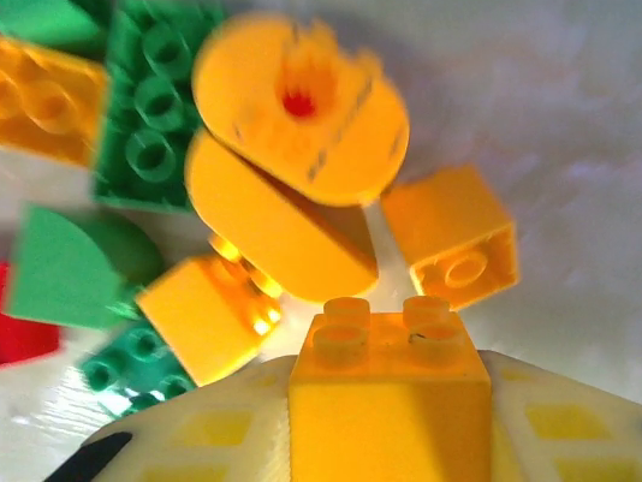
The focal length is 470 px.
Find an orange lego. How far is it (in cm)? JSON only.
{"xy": [46, 91], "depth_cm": 14.3}
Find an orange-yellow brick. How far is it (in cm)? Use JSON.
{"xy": [391, 388], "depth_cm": 7.2}
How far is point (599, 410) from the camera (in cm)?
6.7
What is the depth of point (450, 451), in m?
0.073
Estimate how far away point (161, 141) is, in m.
0.139
